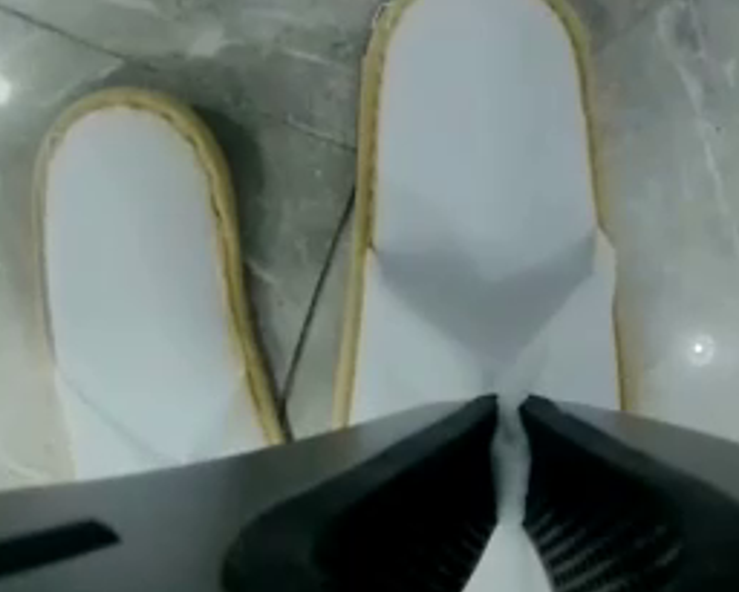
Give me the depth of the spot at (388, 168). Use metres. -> Approximately 0.144 m.
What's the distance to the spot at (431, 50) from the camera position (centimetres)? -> Approximately 13.1 cm.
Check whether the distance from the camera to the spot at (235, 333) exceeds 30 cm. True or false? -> False.
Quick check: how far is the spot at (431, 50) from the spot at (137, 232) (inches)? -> Approximately 4.7 in.
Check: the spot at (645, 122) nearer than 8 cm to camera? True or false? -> False.
